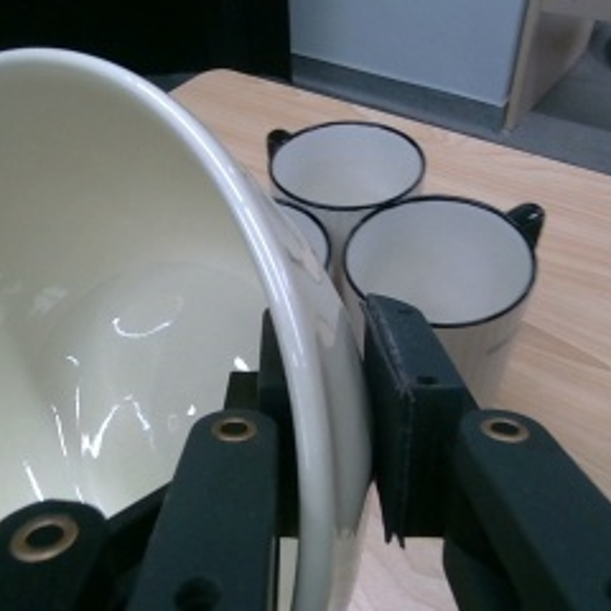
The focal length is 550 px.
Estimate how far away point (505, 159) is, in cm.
45.8
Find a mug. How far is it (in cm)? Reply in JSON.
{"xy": [441, 253], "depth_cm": 28.7}
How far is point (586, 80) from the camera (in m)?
1.681
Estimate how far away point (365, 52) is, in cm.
167.7
